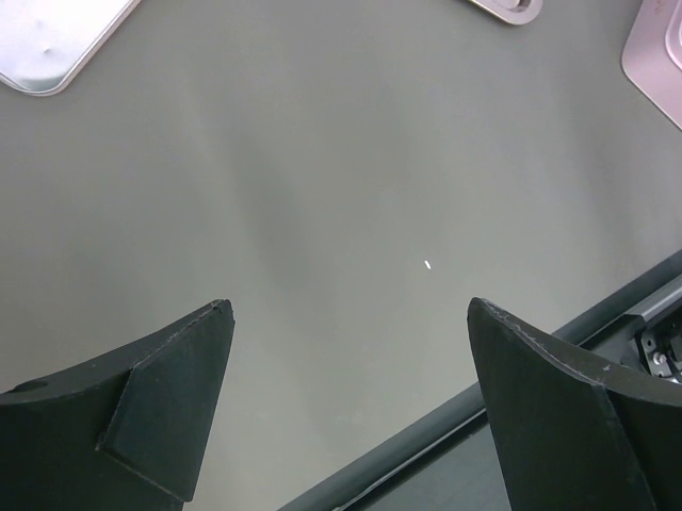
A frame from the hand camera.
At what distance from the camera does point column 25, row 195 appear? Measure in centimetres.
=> 25.4 centimeters
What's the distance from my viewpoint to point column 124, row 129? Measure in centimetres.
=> 27.3 centimeters
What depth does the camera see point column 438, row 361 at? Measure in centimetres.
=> 36.1 centimeters
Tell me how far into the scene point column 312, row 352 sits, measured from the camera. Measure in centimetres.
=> 32.0 centimeters
